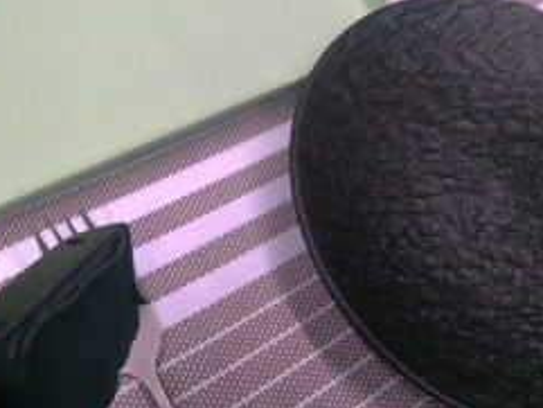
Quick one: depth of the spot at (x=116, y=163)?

Approximately 204 millimeters.

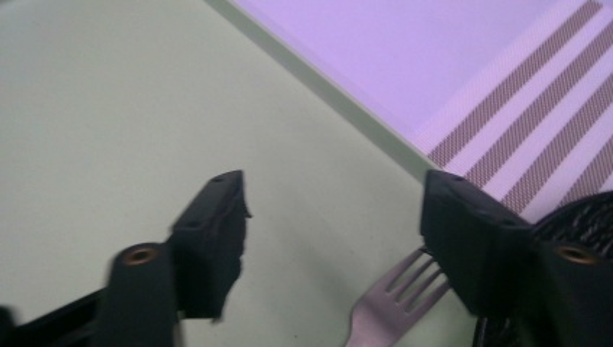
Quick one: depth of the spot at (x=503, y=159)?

Approximately 184 millimeters.

